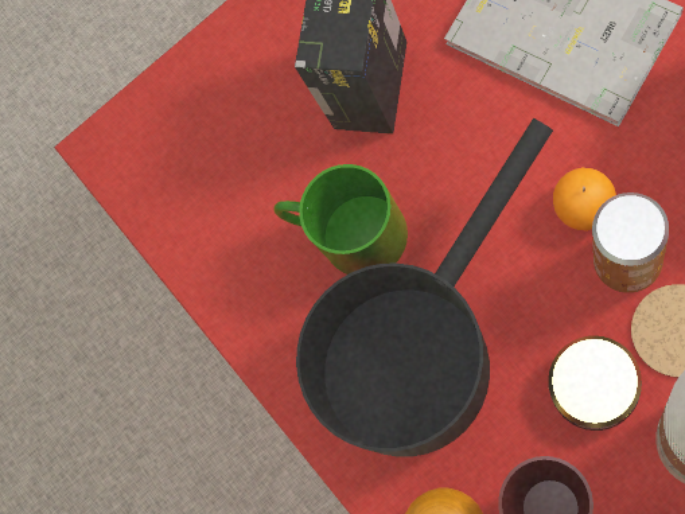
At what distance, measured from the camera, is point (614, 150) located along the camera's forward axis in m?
1.168

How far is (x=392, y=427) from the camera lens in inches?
45.12

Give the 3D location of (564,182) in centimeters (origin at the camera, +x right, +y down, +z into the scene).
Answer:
(21.0, -7.1, 112.1)

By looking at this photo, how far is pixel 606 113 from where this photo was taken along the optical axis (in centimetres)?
116.3

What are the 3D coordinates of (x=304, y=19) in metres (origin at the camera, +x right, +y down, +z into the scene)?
(-0.034, -0.216, 1.086)

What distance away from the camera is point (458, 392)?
1.140 metres

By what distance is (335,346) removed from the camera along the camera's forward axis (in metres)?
1.177

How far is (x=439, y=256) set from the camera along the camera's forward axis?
46.47 inches

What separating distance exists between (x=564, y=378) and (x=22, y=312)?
117.2 centimetres

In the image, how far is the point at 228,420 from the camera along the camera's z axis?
1.890 meters

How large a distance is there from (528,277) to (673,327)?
14.6cm

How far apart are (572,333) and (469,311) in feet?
0.428

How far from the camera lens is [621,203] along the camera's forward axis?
1031 millimetres

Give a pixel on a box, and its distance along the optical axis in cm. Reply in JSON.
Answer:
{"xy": [351, 47], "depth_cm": 107.0}
